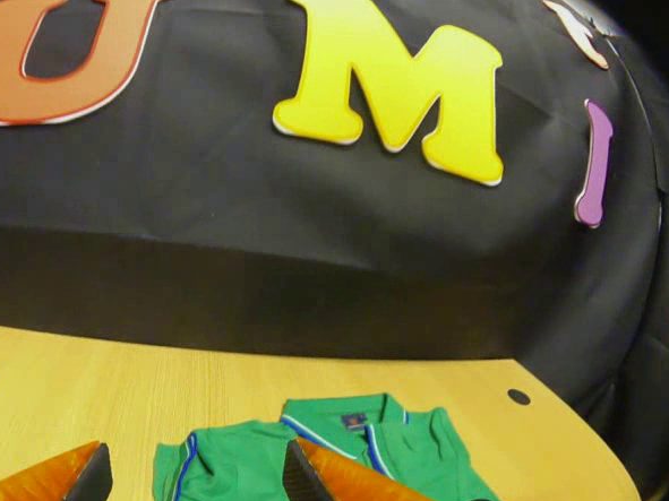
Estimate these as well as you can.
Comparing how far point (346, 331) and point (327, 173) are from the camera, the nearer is point (327, 173).
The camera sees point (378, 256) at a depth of 0.478 m.
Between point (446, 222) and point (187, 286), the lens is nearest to point (187, 286).
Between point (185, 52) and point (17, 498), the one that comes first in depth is point (17, 498).
